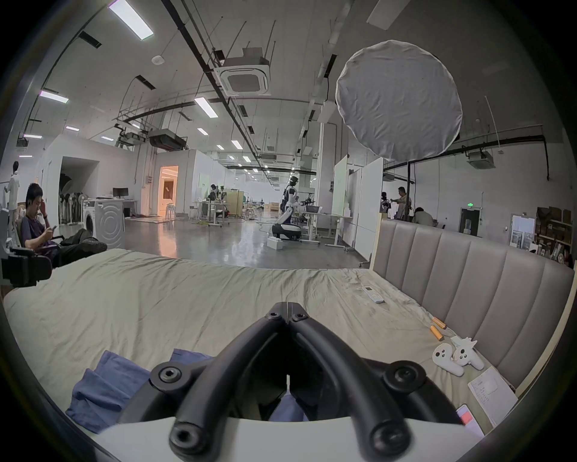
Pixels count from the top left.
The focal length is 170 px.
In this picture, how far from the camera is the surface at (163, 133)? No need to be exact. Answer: Looks like 180 in.
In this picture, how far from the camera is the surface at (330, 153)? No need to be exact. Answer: Looks like 224 in.
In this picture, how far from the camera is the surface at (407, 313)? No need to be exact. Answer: Looks like 21 in.
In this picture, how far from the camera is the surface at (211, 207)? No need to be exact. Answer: Looks like 235 in.
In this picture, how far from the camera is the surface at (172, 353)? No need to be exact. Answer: Looks like 12 in.
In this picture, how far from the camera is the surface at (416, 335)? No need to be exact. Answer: Looks like 16 in.
